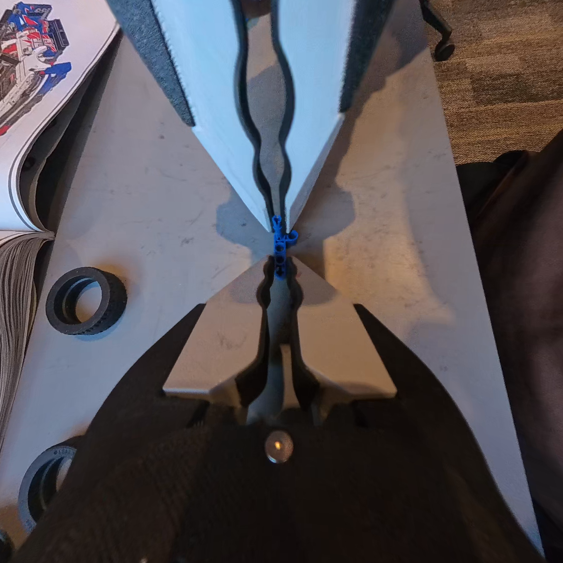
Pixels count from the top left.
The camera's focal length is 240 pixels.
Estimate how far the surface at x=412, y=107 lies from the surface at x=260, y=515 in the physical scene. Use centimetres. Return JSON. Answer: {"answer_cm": 23.6}
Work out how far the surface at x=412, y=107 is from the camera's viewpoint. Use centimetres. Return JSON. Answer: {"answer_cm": 17.3}
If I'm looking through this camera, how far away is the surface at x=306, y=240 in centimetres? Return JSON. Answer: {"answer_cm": 15.7}
